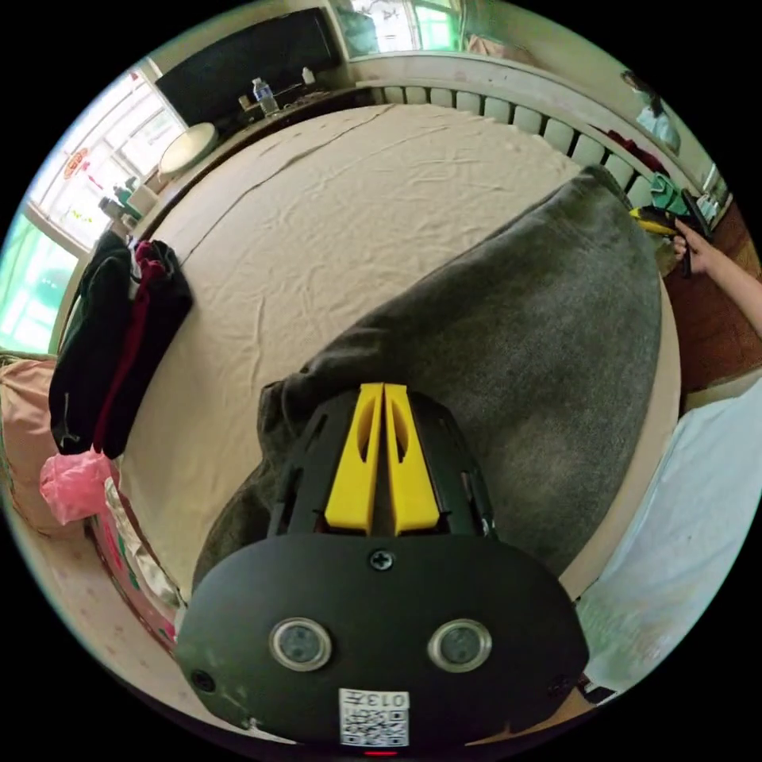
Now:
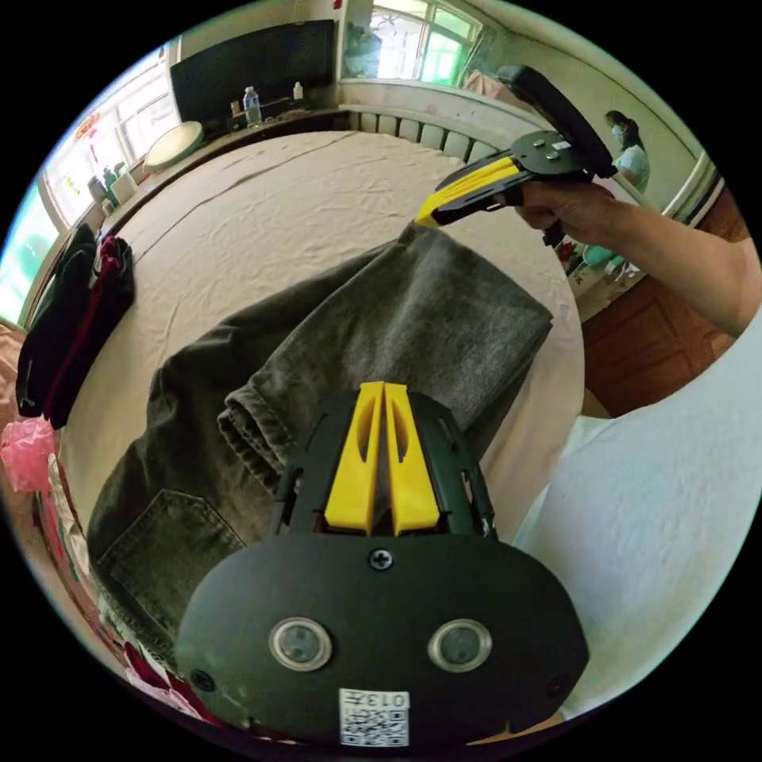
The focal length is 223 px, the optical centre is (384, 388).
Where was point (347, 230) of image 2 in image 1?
[459, 205]
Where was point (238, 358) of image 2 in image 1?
[394, 367]
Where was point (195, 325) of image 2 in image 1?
[300, 325]
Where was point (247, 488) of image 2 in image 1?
hidden
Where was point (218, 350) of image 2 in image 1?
[368, 359]
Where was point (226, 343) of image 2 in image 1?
[377, 349]
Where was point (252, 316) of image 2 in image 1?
[403, 311]
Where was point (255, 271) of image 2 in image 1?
[367, 255]
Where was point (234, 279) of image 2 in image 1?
[340, 266]
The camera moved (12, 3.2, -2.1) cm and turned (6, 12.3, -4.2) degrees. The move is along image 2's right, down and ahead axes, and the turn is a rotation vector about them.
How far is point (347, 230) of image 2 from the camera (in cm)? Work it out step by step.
Same point in image 1: (459, 205)
Lens distortion: too large to triangulate
Depth ≈ 29.1 cm
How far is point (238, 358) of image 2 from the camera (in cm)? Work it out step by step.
Same point in image 1: (394, 367)
Lens distortion: too large to triangulate
Depth ≈ 19.9 cm
